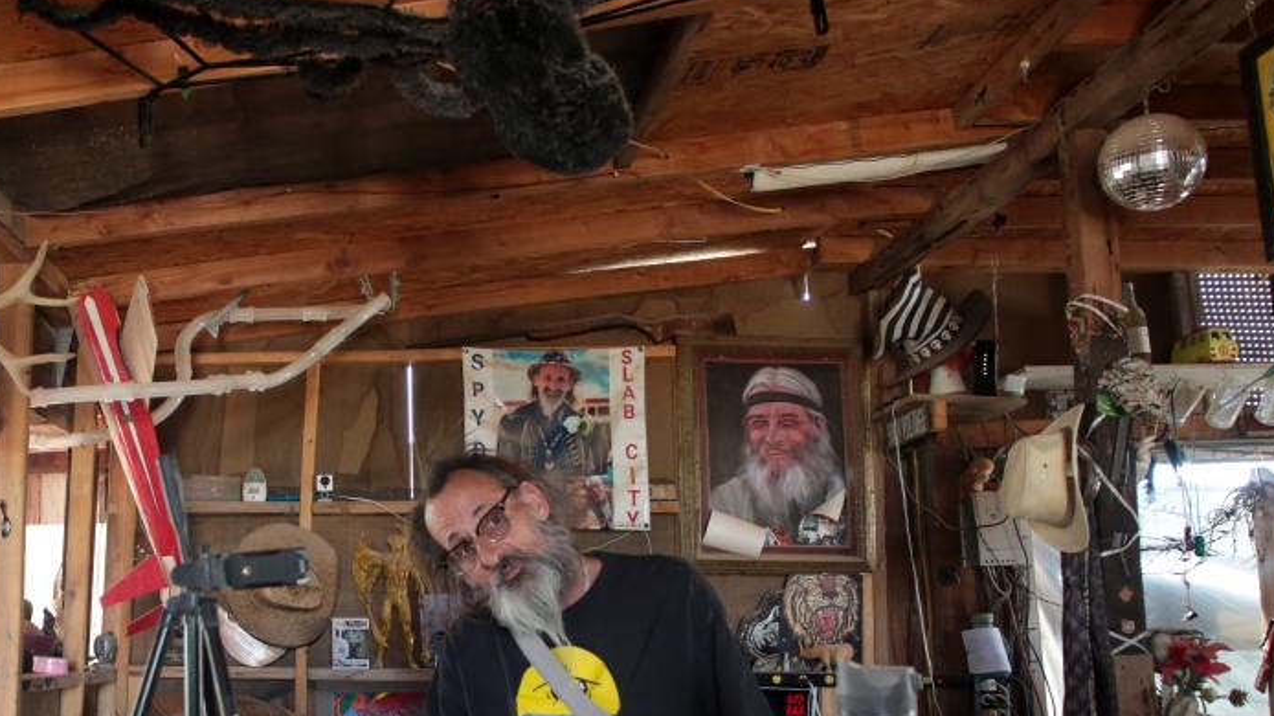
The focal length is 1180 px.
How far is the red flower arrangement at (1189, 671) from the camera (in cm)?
382.8
